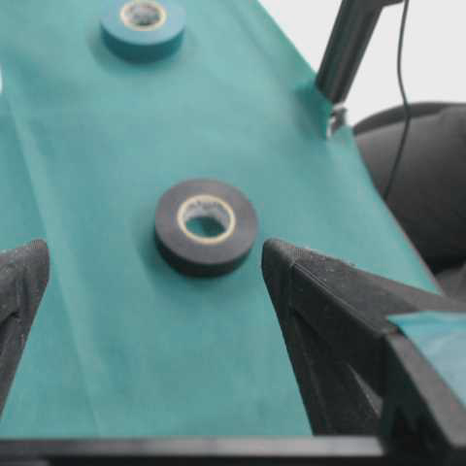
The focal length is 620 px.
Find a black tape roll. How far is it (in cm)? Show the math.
Pixel: (199, 256)
Edges: (155, 228), (257, 228)
Size in pixels = 257 - 155 = 102 px
Physical size ≈ 6.5 cm
Depth = focal length · physical size / size in pixels = 620 · 6.5 / 102 = 39.5 cm
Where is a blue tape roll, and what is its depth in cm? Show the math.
Pixel: (141, 29)
Edges: (102, 30), (183, 30)
Size in pixels = 183 - 102 = 81 px
Physical size ≈ 6.6 cm
Depth = focal length · physical size / size in pixels = 620 · 6.6 / 81 = 50.5 cm
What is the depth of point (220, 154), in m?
0.453
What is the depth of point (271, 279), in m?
0.156
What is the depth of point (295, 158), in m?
0.453
